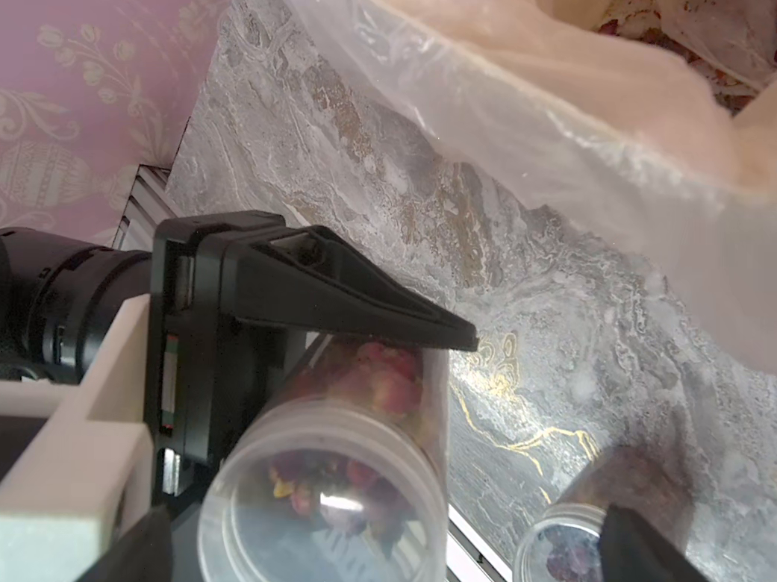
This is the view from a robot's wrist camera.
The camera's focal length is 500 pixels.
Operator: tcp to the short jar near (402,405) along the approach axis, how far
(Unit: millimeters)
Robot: Measured along the approach axis, the fingertips are short of the short jar near (402,405) by 34 mm.
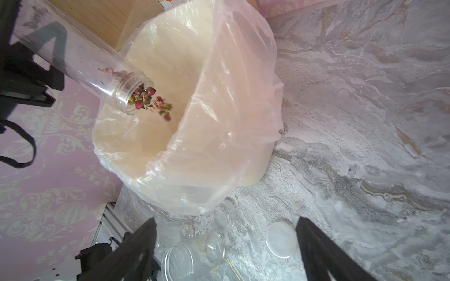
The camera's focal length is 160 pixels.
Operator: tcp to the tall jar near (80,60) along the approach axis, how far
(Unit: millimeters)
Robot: Measured along the approach axis, the fingertips are short of the tall jar near (80,60) by 144 mm.
